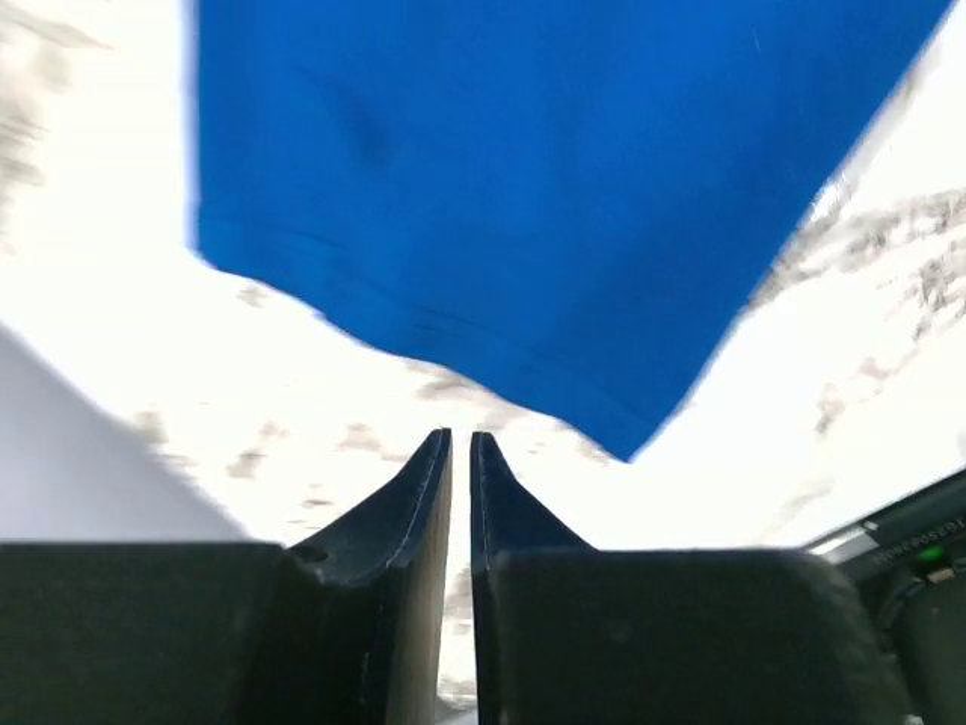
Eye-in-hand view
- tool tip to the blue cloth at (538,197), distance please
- 0.087 m
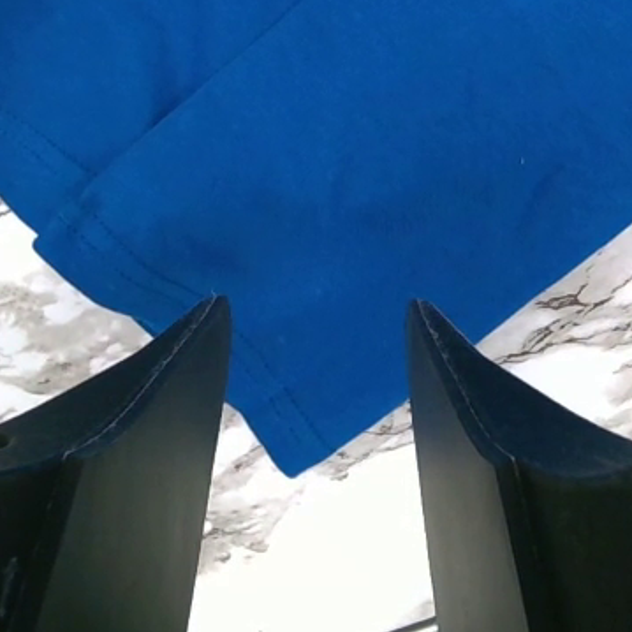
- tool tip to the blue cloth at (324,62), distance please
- 0.096 m
